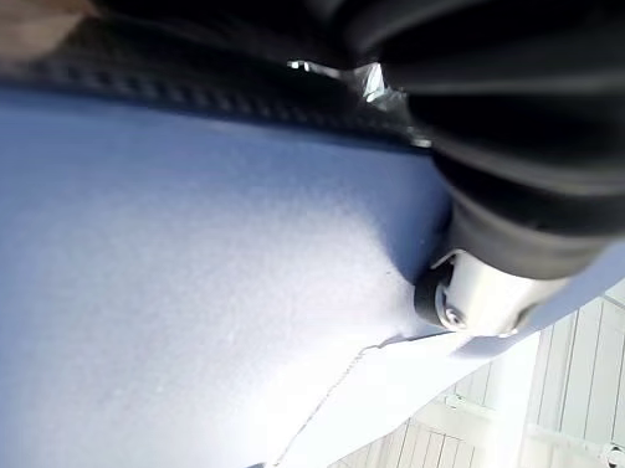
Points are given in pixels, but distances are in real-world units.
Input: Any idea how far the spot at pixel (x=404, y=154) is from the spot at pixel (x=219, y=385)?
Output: 71 mm
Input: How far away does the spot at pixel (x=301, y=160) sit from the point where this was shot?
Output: 61 mm
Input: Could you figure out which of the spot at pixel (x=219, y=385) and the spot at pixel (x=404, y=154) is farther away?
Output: the spot at pixel (x=219, y=385)
